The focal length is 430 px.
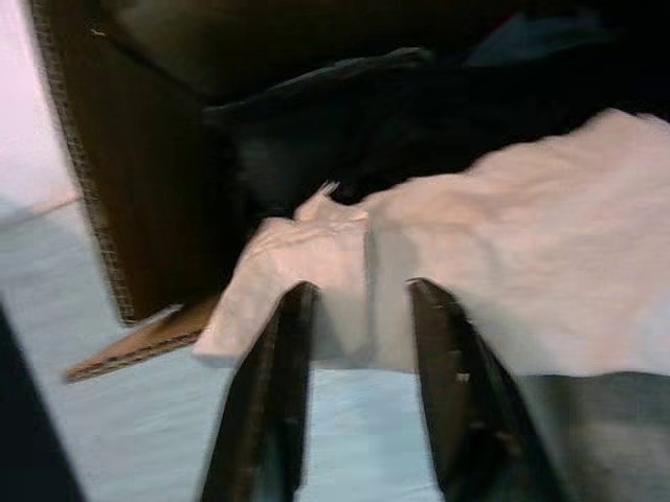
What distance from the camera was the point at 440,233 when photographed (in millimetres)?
130

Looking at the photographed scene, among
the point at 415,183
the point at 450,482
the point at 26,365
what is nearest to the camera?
the point at 450,482

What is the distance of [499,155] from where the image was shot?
0.165 metres

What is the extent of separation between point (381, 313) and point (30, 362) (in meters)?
0.914

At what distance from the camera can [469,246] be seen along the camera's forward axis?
126 mm

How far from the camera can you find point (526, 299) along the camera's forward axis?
0.375 feet

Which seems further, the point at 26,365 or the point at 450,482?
the point at 26,365

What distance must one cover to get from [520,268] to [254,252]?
0.254 feet

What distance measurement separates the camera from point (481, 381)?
7.5 centimetres

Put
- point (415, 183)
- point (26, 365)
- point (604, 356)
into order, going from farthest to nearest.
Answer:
point (26, 365) → point (415, 183) → point (604, 356)

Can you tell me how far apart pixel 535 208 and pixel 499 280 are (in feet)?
0.093

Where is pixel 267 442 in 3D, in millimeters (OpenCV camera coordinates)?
(-11, 30, 67)

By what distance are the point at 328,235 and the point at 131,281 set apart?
113mm

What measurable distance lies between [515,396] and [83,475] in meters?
0.978

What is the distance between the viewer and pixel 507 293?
0.382ft

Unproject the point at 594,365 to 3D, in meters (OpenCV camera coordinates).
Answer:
(0.063, 0.028, 0.104)

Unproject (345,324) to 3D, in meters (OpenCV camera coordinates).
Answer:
(0.002, 0.021, 0.117)

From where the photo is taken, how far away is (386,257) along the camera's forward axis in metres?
0.126

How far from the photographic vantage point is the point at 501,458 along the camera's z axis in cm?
6.5

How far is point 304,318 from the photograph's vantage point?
0.095 m

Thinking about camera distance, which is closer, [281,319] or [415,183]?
[281,319]

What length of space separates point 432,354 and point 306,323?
2.8cm

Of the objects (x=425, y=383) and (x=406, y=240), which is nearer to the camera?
(x=425, y=383)
